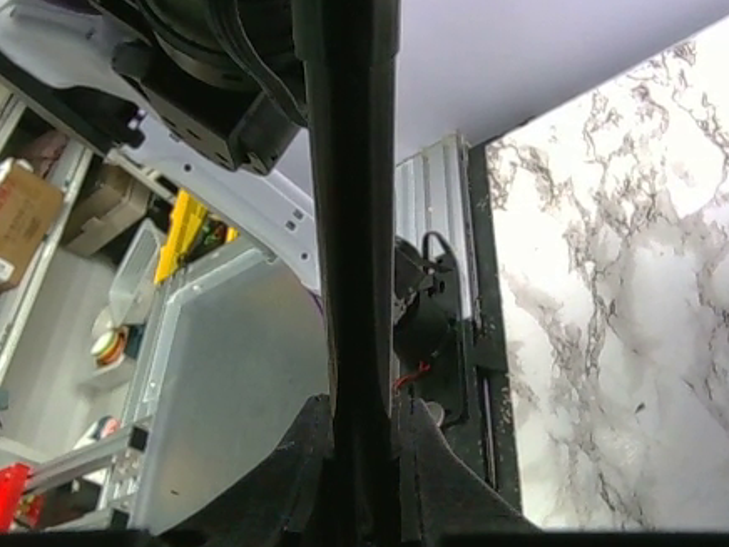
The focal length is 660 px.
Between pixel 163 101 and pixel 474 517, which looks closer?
pixel 474 517

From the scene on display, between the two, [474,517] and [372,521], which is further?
[372,521]

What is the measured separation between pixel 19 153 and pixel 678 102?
103.70 inches

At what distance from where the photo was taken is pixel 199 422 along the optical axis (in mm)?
841

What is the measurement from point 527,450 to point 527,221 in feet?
0.81

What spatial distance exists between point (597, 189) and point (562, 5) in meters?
0.20

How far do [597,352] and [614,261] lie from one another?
89 millimetres

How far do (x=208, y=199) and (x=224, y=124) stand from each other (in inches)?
10.62

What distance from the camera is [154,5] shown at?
7.61 inches

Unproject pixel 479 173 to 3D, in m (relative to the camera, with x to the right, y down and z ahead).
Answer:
(0.131, -0.114, 0.757)

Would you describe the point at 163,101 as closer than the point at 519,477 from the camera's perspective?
Yes

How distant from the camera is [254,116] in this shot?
0.792 ft

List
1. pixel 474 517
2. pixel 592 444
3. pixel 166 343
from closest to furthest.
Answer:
pixel 474 517, pixel 592 444, pixel 166 343

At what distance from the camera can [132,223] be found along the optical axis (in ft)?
8.94

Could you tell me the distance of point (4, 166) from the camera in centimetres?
237.0

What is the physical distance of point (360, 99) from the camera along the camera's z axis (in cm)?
7.2

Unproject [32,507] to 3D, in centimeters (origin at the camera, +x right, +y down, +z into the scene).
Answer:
(-51.2, 36.1, 100.6)

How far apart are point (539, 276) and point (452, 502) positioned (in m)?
0.56

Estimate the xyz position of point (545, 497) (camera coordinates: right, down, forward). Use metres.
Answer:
(0.140, 0.173, 0.489)

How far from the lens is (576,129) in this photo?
2.277 ft

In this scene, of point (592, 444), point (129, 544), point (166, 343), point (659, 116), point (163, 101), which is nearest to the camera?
point (129, 544)

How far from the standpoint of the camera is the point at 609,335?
20.96 inches

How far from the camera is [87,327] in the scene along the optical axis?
105.89 inches
